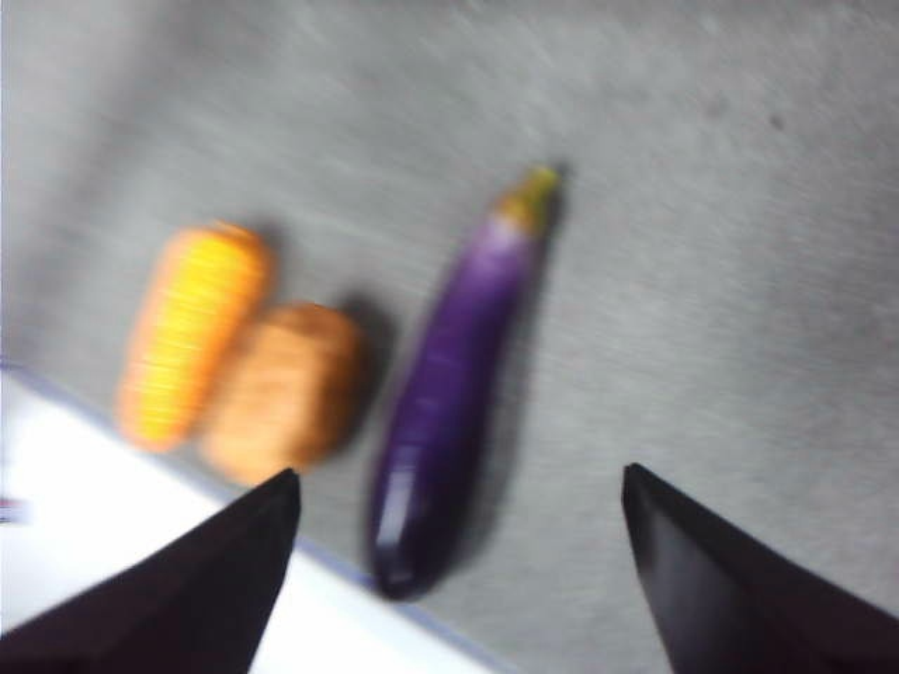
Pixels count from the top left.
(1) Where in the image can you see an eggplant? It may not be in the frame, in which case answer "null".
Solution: <457, 371>
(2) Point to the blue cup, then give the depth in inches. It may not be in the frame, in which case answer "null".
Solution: null
